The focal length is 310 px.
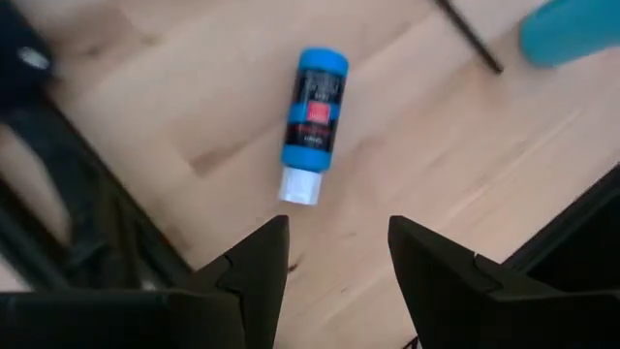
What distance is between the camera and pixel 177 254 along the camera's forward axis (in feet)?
0.704

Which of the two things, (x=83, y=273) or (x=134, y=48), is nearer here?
(x=83, y=273)

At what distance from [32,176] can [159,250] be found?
0.089 meters

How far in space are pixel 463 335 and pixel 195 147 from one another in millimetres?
197

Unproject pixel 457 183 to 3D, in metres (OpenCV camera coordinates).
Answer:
(0.116, 0.005, 0.250)

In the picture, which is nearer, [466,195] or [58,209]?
[58,209]

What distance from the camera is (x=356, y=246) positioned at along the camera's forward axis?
0.239 metres

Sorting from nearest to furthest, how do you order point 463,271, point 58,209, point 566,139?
1. point 463,271
2. point 58,209
3. point 566,139

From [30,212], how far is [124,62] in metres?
0.110

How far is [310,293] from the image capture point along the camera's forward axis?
0.234 meters

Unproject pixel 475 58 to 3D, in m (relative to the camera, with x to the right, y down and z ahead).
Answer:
(0.129, -0.094, 0.247)

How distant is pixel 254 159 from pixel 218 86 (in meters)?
0.056

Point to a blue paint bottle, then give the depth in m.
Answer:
[312, 124], 0.195 m

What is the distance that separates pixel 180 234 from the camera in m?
0.218

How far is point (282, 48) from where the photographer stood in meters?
0.224

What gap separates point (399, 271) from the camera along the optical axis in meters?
0.097

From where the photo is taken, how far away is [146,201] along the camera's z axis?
0.214 m

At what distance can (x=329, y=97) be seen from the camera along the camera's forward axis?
196 mm
